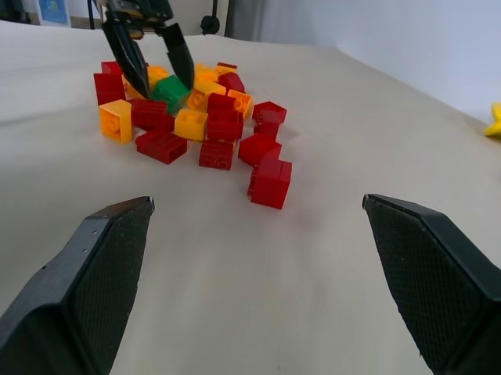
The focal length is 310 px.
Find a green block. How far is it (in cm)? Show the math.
Location: (169, 90)
Opposite edges: (157, 82), (183, 104)
Span in pixels = sqrt((183 - 157)^2 + (104 - 82)^2) = 34 px
Physical span ≈ 3.6 cm
Distance from the camera = focal length * physical span / span in pixels = 310 * 3.6 / 34 = 32.8 cm
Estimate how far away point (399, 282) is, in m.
0.082
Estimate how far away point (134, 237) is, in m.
0.084
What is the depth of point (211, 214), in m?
0.239
